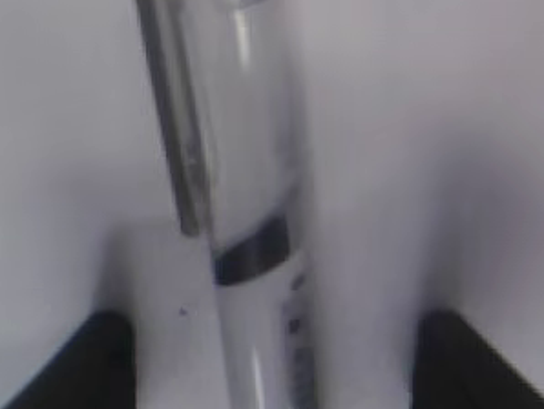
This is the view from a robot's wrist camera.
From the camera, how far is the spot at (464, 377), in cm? approx. 10.0 centimeters
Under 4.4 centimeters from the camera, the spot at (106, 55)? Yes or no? no
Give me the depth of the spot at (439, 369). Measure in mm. approx. 105 millimeters
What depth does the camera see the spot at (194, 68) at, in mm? approx. 96 millimeters
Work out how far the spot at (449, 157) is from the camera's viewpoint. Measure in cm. approx. 10.7 centimeters
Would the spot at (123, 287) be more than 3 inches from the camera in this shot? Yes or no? yes
